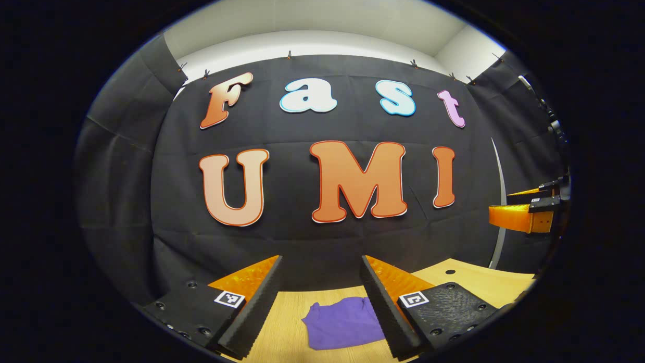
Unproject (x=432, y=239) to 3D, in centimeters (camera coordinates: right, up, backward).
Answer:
(51.8, -30.4, -61.5)

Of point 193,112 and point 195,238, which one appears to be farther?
point 193,112

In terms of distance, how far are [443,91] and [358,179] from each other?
2.853ft

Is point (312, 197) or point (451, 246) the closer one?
point (312, 197)

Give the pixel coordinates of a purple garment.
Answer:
(344, 323)

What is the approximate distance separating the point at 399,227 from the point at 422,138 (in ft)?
1.45

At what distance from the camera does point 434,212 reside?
613mm

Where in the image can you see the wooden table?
(284, 327)

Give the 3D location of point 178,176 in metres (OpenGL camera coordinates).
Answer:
(-0.662, 0.030, -0.552)

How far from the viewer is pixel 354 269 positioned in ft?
1.93

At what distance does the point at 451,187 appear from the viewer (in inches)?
24.61

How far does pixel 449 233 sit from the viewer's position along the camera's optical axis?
2.092ft

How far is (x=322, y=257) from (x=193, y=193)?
0.62 meters

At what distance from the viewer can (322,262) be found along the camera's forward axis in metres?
0.57

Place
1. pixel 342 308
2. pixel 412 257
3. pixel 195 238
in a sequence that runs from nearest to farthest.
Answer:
pixel 342 308 < pixel 195 238 < pixel 412 257

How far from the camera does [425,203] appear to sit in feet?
1.98

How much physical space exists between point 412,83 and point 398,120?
34.6 centimetres

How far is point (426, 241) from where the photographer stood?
2.003 ft

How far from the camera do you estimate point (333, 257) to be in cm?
57.8
